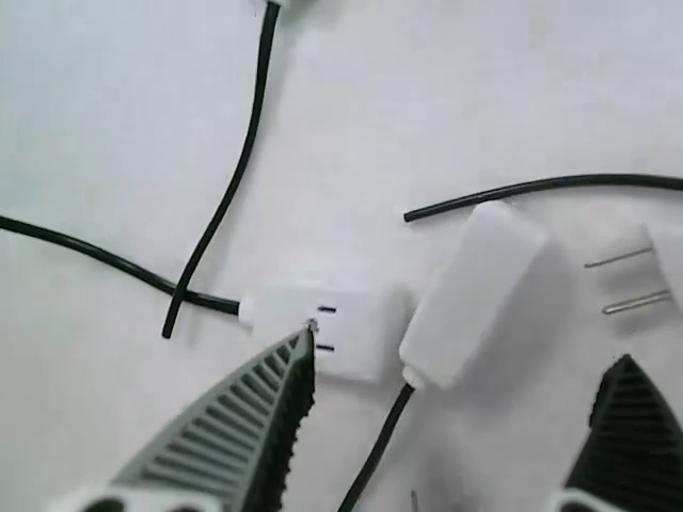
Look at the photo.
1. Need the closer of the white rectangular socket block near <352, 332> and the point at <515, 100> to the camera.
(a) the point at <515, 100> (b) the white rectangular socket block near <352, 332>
a
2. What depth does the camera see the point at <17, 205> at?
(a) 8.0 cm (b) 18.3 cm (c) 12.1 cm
b
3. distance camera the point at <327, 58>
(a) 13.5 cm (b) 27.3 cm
a
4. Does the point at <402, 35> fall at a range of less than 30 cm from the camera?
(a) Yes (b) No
a
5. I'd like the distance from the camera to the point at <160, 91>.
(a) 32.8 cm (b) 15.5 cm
b
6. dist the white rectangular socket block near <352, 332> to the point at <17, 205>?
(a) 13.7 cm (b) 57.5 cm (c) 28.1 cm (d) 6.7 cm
a
